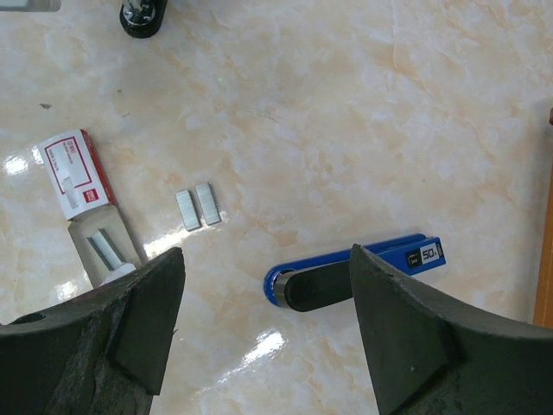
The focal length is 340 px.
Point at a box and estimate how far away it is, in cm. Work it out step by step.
Position in the image: (72, 162)
Edge pixels: (60, 134), (90, 209)
Apparent span = √((90 - 60)² + (209 - 134)²) = 81 px
Physical span ≈ 6.8 cm
Depth = focal length · physical span / apparent span = 340 · 6.8 / 81 = 28.5 cm
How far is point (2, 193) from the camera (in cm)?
28.5
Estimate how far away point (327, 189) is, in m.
0.311
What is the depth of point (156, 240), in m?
0.292
